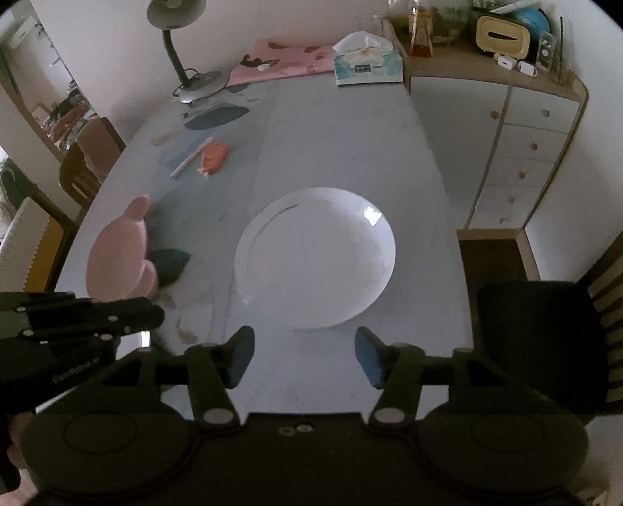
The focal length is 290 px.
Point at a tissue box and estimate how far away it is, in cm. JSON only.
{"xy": [370, 64], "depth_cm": 52.8}
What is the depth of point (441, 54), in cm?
58.5
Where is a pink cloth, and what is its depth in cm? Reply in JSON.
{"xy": [288, 62], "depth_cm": 71.9}
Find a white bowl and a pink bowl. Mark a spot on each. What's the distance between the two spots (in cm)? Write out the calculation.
White bowl: at (316, 257), depth: about 38.6 cm
Pink bowl: at (120, 271), depth: about 44.9 cm
Offset across the image: about 35.3 cm
Depth offset = 44.9 - 38.6 = 6.3 cm
Distance = sqrt(offset across the image^2 + depth offset^2) = sqrt(35.3^2 + 6.3^2) = 35.9 cm
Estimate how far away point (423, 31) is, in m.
0.513
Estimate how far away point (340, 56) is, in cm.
53.7
